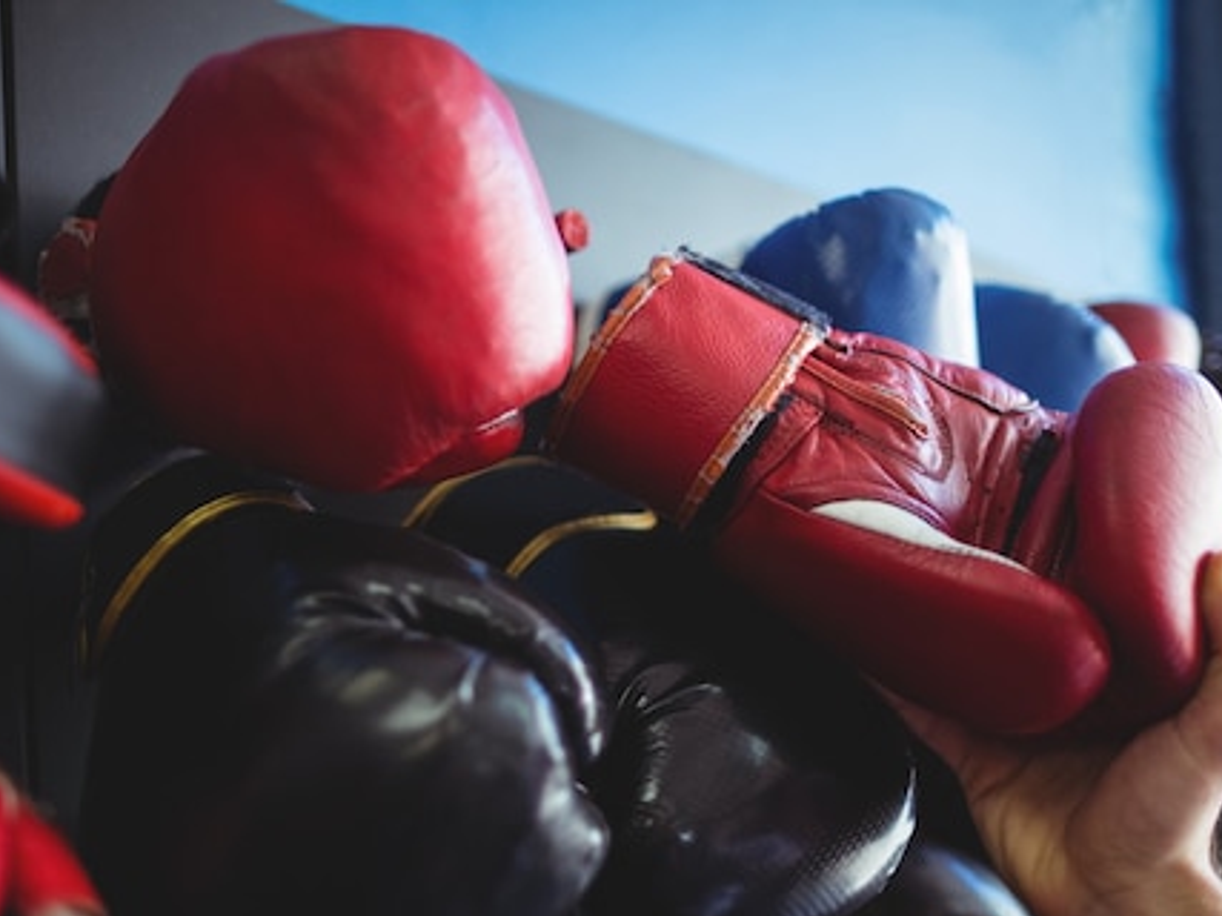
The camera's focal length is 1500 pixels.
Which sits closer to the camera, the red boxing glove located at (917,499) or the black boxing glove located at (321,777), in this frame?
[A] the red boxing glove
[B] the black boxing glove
B

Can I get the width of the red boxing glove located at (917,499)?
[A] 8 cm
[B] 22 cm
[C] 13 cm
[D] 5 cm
C

